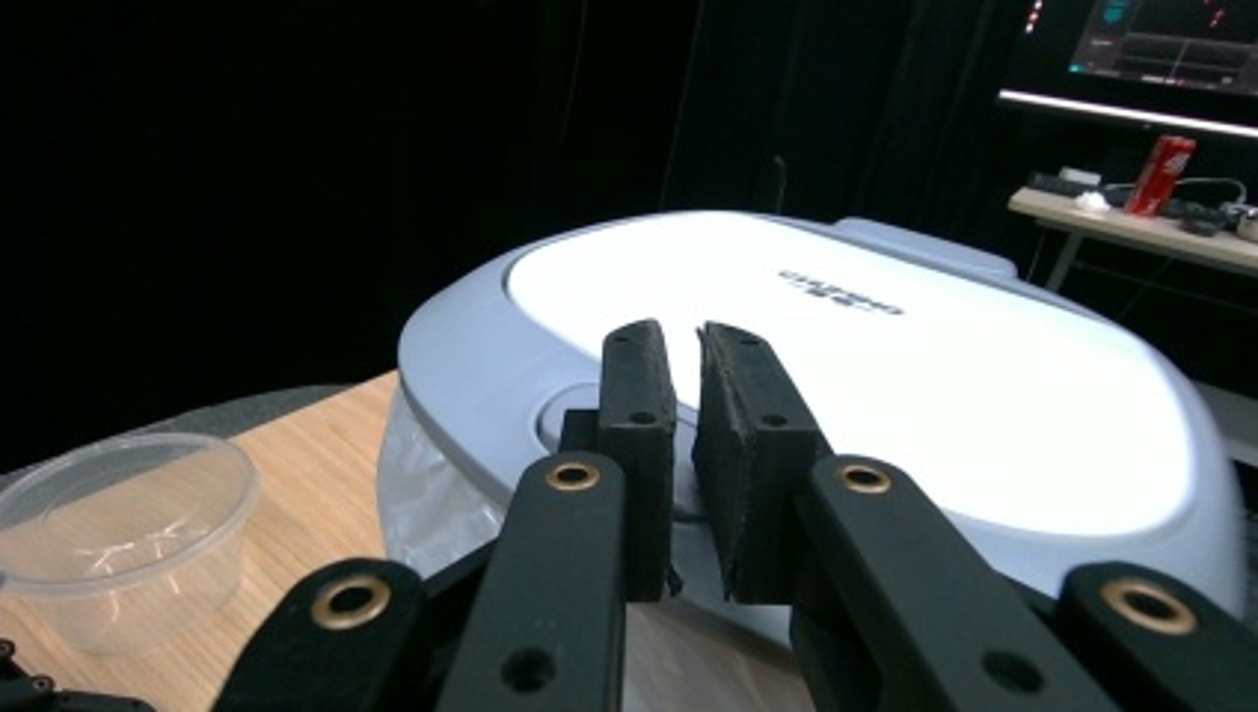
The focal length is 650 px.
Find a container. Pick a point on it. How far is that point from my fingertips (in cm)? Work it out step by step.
Where the fingertips would meet: at (678, 393), depth: about 11.2 cm
Container: at (123, 517), depth: about 37.8 cm
Ahead = object depth - fingertip depth = 37.8 - 11.2 = 26.6 cm
Right of the fingertips: about -30.7 cm
Down from the fingertips: about 8.9 cm
Distance = sqrt(ahead^2 + right^2 + down^2) = sqrt(26.6^2 + (-30.7)^2 + 8.9^2) = 41.6 cm
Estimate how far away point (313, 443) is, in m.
0.496
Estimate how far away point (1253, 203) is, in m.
1.371
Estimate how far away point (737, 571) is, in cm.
8.1
